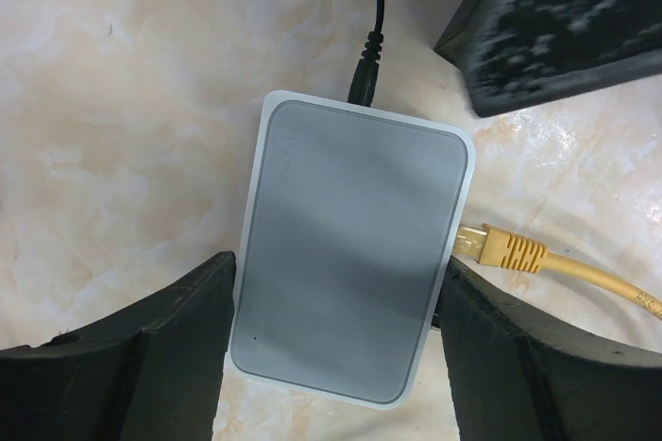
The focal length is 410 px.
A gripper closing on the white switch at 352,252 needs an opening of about 6.8 centimetres.
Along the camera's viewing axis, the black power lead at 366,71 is 13.1 centimetres out.
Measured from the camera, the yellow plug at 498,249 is 13.9 centimetres away.
